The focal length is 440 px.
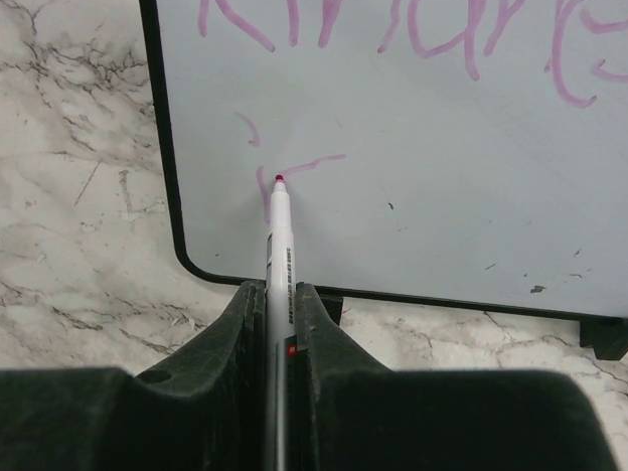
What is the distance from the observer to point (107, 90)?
26.5 centimetres

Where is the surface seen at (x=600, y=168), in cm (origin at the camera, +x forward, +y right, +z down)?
(17.8, 11.4, -2.7)

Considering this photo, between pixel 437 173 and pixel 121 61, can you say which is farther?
pixel 121 61

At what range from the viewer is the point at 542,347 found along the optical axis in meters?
0.259

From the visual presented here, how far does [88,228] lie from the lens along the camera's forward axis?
0.248 meters

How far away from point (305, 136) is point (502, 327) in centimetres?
17.0

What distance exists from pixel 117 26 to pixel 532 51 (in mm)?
247

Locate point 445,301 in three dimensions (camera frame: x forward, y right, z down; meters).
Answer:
(0.234, 0.069, 0.035)

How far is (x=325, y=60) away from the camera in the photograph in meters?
0.154

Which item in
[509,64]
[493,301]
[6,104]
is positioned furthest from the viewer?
[6,104]

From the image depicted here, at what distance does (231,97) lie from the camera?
163 mm

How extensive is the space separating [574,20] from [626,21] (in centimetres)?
1.6

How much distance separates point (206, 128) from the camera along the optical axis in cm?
17.2

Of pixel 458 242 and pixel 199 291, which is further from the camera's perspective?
pixel 199 291

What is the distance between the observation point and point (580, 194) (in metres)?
0.187

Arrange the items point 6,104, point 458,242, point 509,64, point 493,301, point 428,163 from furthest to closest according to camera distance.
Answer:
1. point 6,104
2. point 493,301
3. point 458,242
4. point 428,163
5. point 509,64

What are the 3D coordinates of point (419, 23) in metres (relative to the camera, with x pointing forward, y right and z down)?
(0.145, 0.035, -0.070)

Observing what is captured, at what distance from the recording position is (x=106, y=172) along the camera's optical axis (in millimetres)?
256

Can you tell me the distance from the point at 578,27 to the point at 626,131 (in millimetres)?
48

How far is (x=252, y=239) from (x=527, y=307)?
14.9 centimetres

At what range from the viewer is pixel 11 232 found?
244 millimetres

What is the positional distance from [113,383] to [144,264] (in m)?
0.227

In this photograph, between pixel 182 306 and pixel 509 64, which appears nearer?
pixel 509 64
